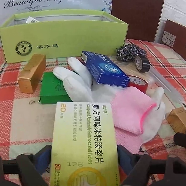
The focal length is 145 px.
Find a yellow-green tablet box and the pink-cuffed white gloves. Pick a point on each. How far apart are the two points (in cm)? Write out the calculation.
Yellow-green tablet box: at (83, 132), depth ≈ 14.0 cm
Pink-cuffed white gloves: at (128, 112), depth ≈ 19.1 cm
Difference across the image ≈ 6.4 cm
Depth difference = 19.1 - 14.0 = 5.1 cm
Distance = √(difference across the image² + depth difference²) = √(6.4² + 5.1²) = 8.2 cm
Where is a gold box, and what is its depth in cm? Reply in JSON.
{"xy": [31, 71], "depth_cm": 21.8}
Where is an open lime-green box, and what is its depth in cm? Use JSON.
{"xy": [62, 41], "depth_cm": 27.6}
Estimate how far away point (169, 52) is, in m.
0.412
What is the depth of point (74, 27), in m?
0.256
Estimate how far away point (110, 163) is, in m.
0.124
